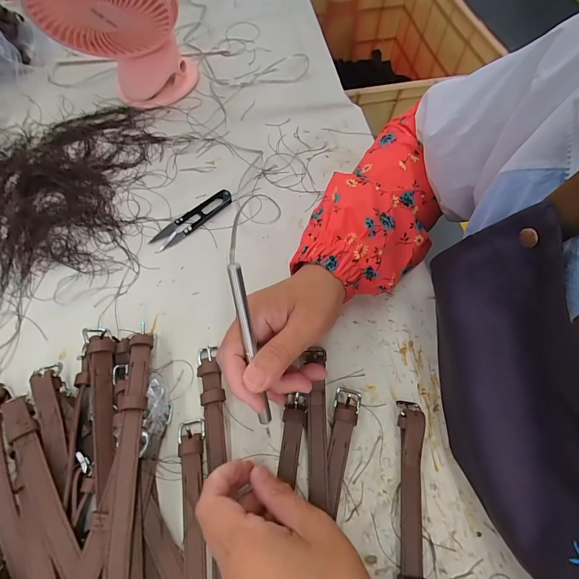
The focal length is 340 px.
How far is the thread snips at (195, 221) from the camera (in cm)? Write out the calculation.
Edge pixels: (152, 243), (226, 189)
Real size ≈ 10.0 cm
Size in pixels = √((226 - 152)² + (243 - 189)²) = 92 px
Distance from the camera = focal length × real size / size in pixels = 340 × 10.0 / 92 = 37.0 cm
